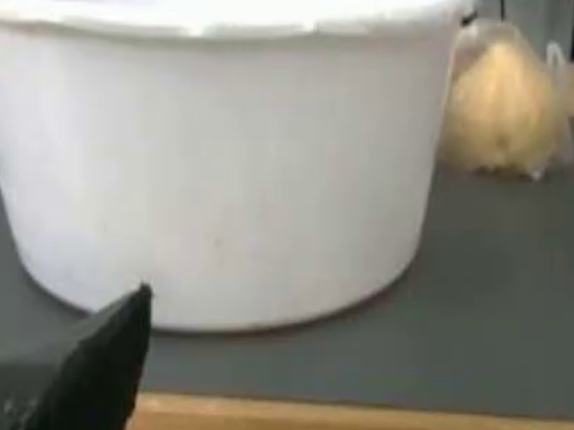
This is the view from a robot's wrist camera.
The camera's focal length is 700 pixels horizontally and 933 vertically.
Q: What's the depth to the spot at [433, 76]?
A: ~27 centimetres.
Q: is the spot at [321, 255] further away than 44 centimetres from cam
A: No.
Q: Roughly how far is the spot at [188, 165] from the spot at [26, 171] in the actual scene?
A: ~7 centimetres.
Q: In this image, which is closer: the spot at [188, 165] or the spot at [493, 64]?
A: The spot at [188, 165].
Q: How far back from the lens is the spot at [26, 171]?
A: ~26 centimetres.
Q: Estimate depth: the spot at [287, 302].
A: ~26 centimetres.
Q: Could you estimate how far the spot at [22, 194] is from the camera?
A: ~27 centimetres.
